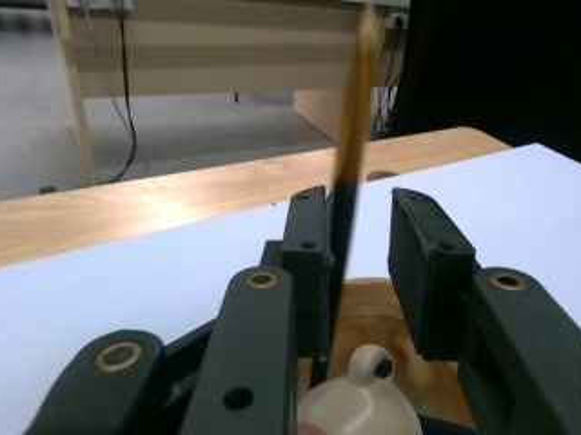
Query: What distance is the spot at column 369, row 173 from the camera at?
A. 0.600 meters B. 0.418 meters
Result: B. 0.418 meters
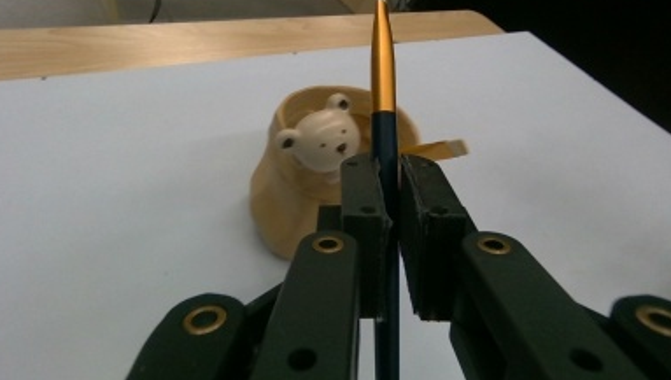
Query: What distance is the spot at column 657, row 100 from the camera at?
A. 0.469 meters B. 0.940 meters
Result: B. 0.940 meters
